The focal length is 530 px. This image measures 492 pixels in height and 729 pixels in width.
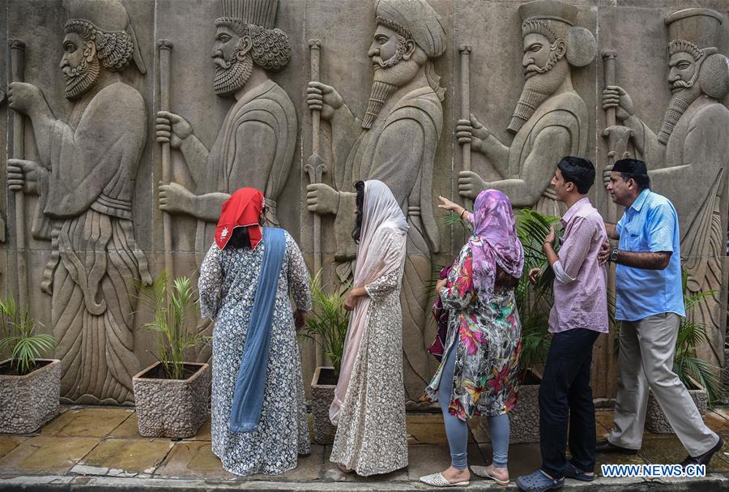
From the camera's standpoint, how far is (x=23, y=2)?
4.61 m

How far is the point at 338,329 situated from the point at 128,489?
5.54 ft

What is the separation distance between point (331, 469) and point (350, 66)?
3.22m

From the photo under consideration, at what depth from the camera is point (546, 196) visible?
4551mm

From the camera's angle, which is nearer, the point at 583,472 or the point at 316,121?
the point at 583,472

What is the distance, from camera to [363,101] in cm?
460

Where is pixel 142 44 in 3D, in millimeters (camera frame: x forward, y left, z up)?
(4590, 1919, 1747)

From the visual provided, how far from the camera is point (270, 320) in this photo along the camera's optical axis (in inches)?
128

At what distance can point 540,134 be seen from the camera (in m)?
4.48

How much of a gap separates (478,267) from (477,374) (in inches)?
24.4

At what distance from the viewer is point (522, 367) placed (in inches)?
153

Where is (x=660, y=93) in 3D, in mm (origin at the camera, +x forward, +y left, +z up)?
(4680, -2615, 1345)

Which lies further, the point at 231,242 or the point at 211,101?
the point at 211,101

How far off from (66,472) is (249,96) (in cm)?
307

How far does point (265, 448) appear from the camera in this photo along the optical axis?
330 cm

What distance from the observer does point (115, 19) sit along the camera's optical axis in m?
4.49

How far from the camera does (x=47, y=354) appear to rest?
15.1ft

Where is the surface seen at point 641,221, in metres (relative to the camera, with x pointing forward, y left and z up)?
(3.41, -1.78, 0.16)

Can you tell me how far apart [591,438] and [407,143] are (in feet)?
8.45

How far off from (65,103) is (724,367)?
6.33 m

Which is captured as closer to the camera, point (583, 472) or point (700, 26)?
point (583, 472)
